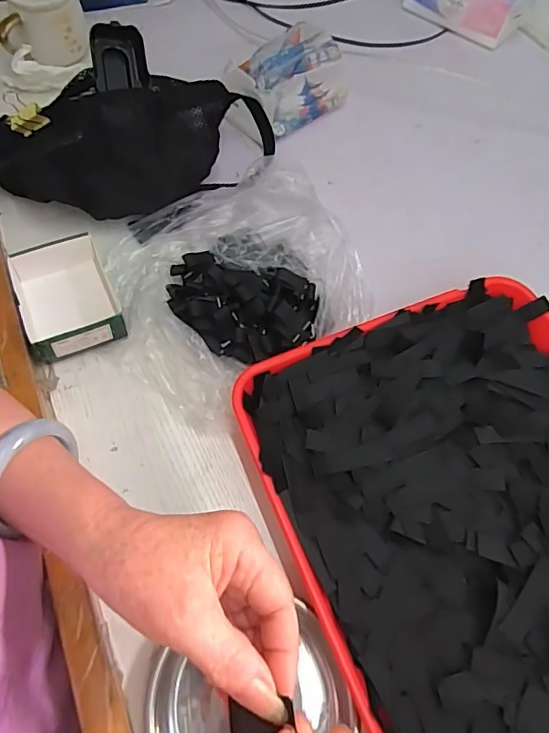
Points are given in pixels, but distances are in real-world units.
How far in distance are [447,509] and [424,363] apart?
0.395 feet

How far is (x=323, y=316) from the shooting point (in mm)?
461

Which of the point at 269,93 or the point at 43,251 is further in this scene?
the point at 269,93

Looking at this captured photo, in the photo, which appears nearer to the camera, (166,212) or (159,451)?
(159,451)

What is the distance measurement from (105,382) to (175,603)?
0.25 meters

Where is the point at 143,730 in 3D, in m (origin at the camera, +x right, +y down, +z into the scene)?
(-0.086, 0.227, 0.353)

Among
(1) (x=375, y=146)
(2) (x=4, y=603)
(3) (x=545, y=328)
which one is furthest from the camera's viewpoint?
(1) (x=375, y=146)

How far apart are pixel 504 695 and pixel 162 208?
45.9 centimetres

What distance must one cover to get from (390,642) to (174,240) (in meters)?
0.37

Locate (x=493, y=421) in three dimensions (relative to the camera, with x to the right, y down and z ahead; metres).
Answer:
(0.173, 0.040, 0.434)

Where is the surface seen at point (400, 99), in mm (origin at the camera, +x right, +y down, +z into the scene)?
(166, -355, 641)

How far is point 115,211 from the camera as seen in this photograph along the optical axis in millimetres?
485

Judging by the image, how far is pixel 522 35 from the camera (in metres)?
0.72

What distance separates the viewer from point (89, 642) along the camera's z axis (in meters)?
0.34

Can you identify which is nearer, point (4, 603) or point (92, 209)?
point (4, 603)

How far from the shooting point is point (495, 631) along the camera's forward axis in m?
0.37

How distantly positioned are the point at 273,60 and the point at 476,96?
11.25 inches

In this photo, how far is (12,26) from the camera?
20.95 inches

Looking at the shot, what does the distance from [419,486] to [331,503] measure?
7.0 cm

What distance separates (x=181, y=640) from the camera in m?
0.23

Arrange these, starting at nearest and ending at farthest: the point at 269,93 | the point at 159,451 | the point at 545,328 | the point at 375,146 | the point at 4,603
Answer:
the point at 4,603, the point at 159,451, the point at 545,328, the point at 269,93, the point at 375,146

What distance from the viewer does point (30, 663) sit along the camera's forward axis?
1.012 ft

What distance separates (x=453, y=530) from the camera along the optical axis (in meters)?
0.40
